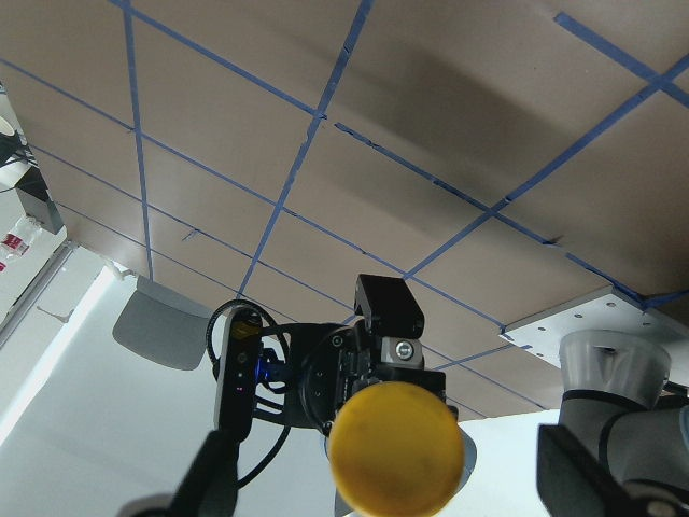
Question: pointing line of jaws within 1 inch of the yellow button
1: No
2: Yes
Answer: 1

Question: What forward advance puts the fingertips level with the yellow button? A rough figure will do.
Answer: 3 inches

